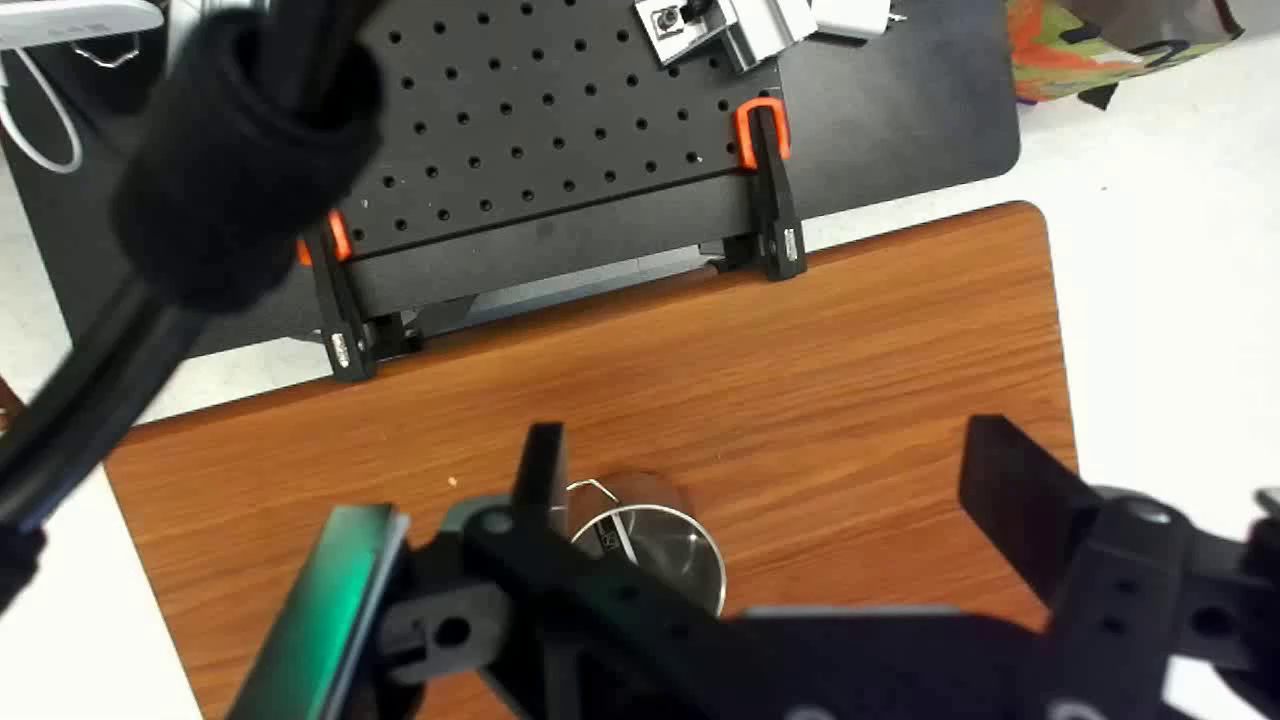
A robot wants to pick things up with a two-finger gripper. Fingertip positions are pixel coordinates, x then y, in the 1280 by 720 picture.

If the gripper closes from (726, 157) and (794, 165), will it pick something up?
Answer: Yes

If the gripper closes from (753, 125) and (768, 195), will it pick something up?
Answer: No

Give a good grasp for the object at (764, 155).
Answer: [[741, 195], [802, 185]]

